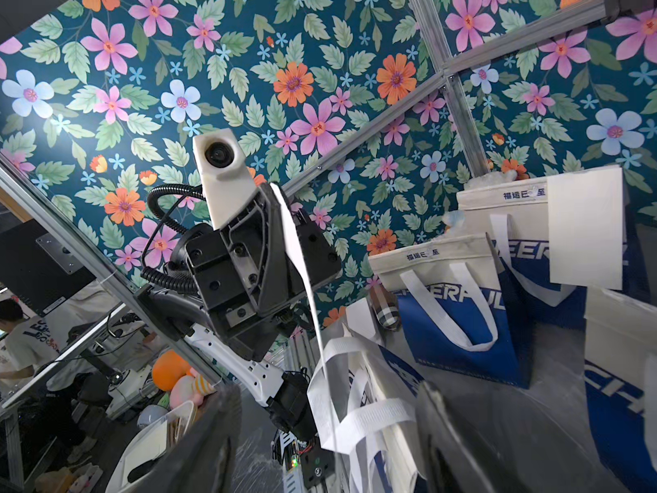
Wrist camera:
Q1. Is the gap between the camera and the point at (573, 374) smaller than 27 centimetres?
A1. no

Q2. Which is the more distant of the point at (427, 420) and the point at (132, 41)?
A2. the point at (132, 41)

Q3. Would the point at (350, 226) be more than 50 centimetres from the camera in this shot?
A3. yes

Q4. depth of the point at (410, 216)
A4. 89.3 centimetres

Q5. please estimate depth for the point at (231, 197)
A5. 22.3 centimetres

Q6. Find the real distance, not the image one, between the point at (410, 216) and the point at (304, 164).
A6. 37.5 centimetres

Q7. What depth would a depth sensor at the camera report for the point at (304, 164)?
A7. 76.6 centimetres

